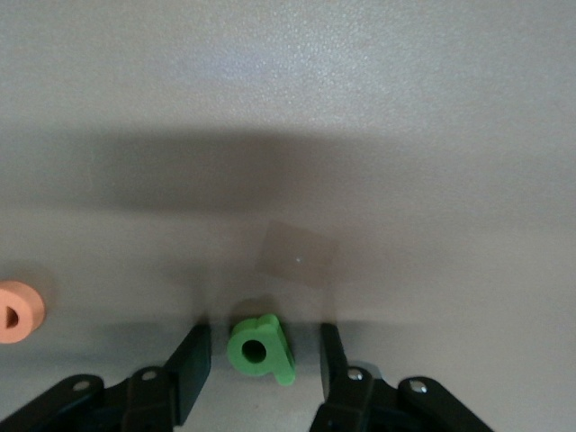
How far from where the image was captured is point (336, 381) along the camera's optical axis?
0.112m

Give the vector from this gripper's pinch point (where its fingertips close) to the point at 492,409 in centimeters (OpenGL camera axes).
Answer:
(11.0, -3.4, -0.4)

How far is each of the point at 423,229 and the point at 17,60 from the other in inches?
6.52

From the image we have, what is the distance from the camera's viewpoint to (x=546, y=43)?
0.413 feet

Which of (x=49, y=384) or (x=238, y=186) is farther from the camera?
(x=49, y=384)

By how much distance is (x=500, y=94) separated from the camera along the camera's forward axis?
0.130 meters

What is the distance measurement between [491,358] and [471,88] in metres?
0.121

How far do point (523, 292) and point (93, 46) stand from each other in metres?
0.199

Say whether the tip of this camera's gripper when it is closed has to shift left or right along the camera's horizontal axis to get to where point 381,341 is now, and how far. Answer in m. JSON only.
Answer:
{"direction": "right", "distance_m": 0.052}

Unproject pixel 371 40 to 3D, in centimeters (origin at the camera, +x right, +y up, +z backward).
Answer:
(2.9, 6.4, -12.5)

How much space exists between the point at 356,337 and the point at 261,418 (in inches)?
2.47

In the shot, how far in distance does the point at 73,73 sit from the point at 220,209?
0.236 ft

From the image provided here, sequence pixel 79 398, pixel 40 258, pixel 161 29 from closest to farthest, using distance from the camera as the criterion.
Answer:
pixel 79 398, pixel 161 29, pixel 40 258

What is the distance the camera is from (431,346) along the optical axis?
0.518ft

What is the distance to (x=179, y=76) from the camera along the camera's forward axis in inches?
4.97

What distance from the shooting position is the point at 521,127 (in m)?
0.133

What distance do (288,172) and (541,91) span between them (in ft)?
0.329

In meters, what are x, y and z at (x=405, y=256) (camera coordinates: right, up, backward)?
(0.048, -0.016, -0.146)

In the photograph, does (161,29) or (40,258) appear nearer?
(161,29)

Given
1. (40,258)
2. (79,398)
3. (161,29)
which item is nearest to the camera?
(79,398)

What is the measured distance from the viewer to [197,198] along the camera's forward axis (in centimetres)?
13.8

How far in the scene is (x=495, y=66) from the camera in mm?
128

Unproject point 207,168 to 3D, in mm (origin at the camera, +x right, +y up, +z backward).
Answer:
(-32, 19, -135)

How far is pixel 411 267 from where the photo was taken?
0.485 feet

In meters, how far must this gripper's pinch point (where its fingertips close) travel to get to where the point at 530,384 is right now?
0.127

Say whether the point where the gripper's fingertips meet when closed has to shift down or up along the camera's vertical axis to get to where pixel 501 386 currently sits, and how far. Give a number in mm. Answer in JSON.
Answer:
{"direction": "down", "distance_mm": 21}
